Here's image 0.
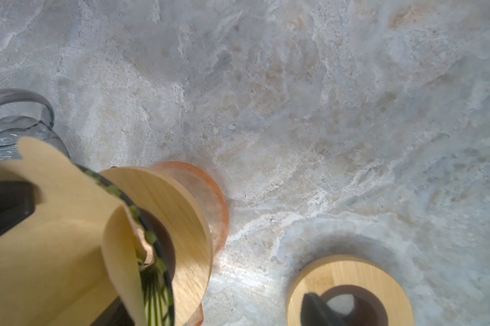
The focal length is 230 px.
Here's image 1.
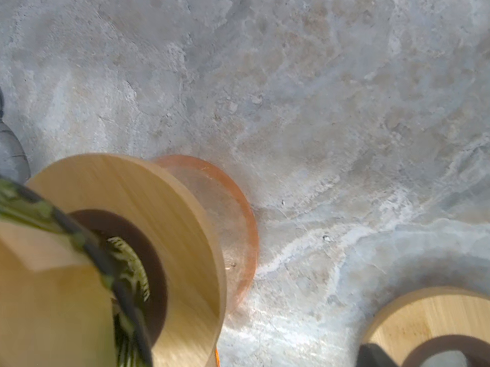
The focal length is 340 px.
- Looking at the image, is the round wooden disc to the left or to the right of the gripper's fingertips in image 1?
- right
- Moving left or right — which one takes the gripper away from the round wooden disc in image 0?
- right
